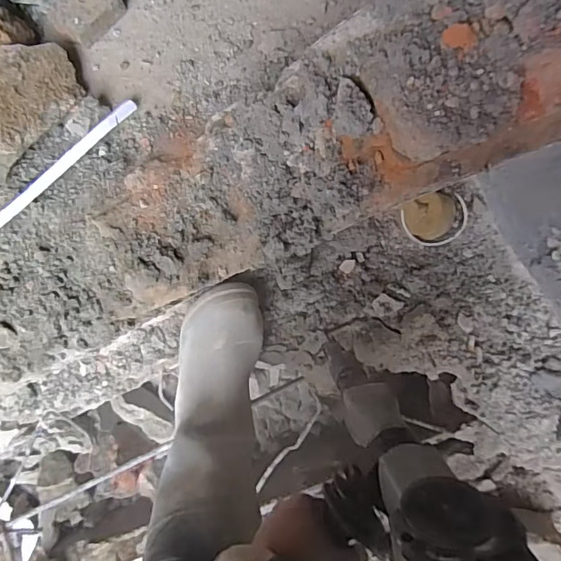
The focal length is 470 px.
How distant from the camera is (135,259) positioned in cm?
44.4

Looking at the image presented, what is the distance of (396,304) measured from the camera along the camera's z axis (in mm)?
734

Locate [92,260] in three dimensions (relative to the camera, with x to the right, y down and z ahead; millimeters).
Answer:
(-189, -22, 454)

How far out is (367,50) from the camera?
313mm

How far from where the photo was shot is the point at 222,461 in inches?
24.53

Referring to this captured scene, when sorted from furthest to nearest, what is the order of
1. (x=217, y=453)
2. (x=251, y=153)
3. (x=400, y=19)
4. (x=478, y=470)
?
(x=478, y=470), (x=217, y=453), (x=251, y=153), (x=400, y=19)

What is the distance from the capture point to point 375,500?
48.9 cm

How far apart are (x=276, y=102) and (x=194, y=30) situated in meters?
0.198

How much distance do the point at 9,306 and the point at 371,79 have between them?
1.376ft

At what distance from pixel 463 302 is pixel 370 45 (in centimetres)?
50.3

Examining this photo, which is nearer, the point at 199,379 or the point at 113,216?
the point at 113,216

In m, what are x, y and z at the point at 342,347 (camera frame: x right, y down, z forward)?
(0.090, 0.093, 0.750)

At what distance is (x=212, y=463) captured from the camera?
1.997 feet

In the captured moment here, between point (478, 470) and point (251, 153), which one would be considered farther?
point (478, 470)

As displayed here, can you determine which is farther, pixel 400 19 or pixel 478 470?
pixel 478 470

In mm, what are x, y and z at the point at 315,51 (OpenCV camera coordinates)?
(27, -176, 333)

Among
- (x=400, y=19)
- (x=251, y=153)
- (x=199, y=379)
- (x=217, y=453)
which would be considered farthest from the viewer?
(x=199, y=379)

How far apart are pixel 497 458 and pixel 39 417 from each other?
0.730 m

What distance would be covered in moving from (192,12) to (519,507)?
2.764ft

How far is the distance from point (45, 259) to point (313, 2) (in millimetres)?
392

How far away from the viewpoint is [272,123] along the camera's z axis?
355mm

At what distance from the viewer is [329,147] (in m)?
0.346

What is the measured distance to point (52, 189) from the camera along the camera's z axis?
472 millimetres
